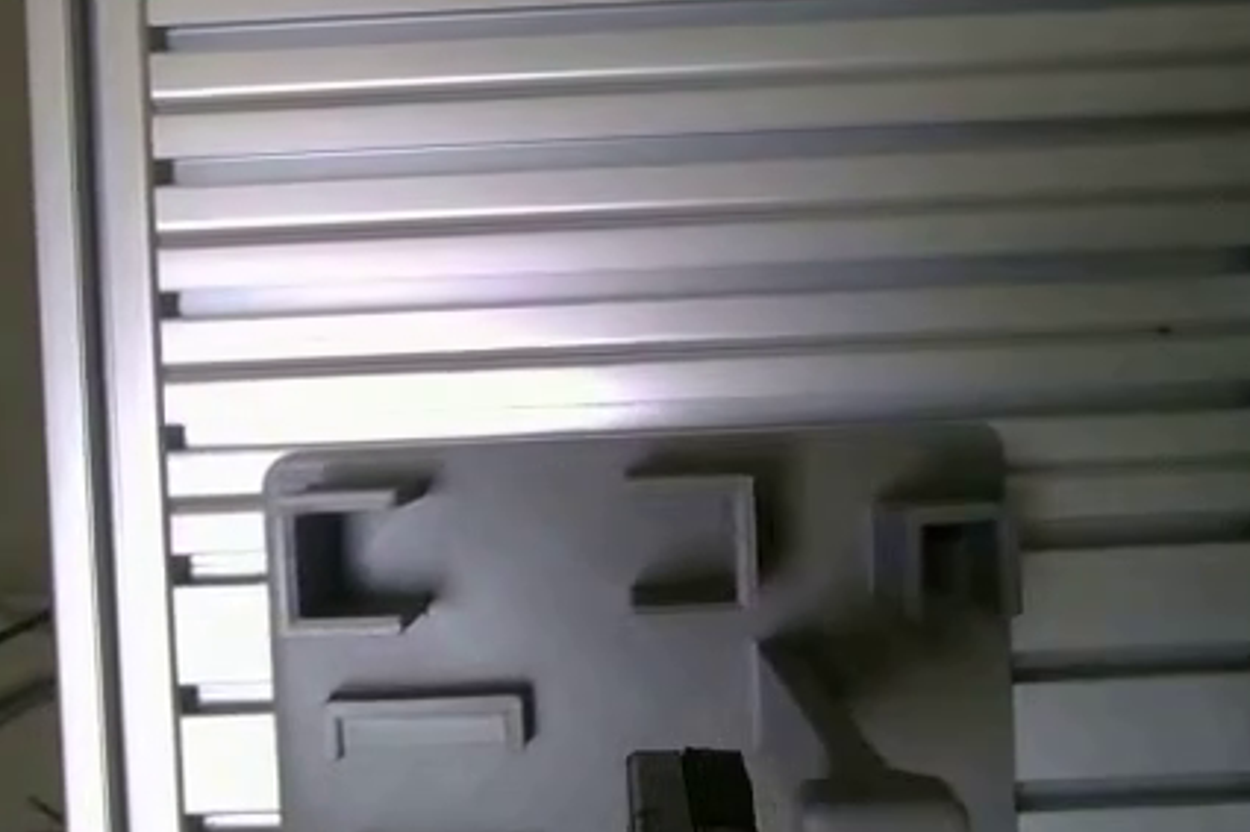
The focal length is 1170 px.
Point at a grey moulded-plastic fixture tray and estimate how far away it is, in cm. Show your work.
Location: (519, 615)
Edges: (276, 683), (1008, 665)
Size in pixels = √((1008 − 276)² + (683 − 665)²) = 732 px
Real size ≈ 21.5 cm
Distance = focal length × real size / size in pixels = 1170 × 21.5 / 732 = 34.4 cm
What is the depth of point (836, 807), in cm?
20.4
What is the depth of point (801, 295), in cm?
34.3
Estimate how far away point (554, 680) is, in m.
0.339
